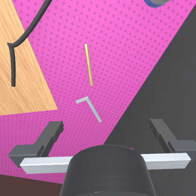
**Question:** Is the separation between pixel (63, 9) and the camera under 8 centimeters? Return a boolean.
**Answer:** false

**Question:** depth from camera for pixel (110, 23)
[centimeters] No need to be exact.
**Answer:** 16 centimeters

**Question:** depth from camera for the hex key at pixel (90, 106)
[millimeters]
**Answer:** 232 millimeters

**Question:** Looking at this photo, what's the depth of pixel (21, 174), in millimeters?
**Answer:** 407 millimeters

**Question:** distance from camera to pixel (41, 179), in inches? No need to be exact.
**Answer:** 17 inches

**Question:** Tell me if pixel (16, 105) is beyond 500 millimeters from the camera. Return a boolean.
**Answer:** false

